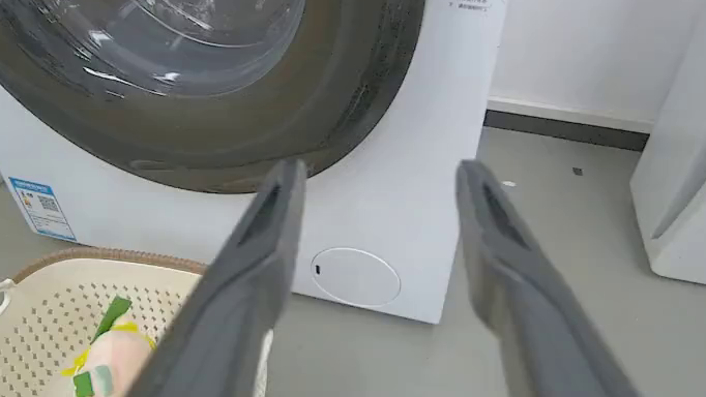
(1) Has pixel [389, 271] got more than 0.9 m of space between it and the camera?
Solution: Nope.
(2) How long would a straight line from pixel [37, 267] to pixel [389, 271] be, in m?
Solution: 0.387 m.
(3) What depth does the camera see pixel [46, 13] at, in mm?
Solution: 493 mm.
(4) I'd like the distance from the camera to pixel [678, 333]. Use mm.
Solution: 687 mm.
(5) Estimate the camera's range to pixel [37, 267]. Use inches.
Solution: 22.4 in.
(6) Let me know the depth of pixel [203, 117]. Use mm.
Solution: 500 mm.
